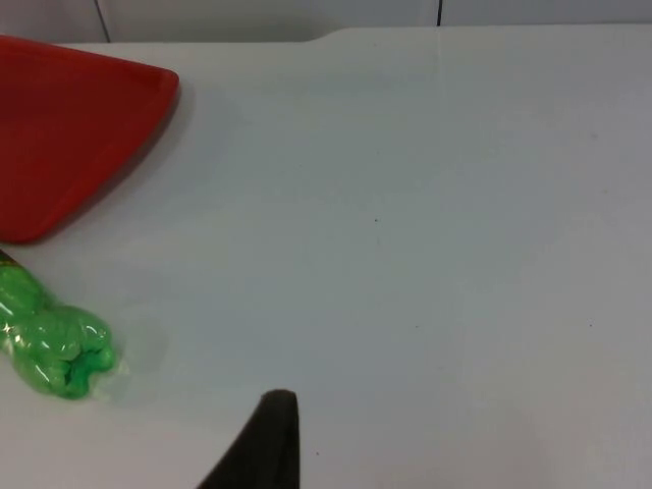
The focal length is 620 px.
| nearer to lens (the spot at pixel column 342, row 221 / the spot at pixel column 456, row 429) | the spot at pixel column 456, row 429 |
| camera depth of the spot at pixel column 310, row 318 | 47 centimeters |
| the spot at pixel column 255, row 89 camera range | 66 centimeters |
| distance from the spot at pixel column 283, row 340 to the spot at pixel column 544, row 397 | 18 centimeters |
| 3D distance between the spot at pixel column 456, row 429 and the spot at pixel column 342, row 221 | 20 centimeters |
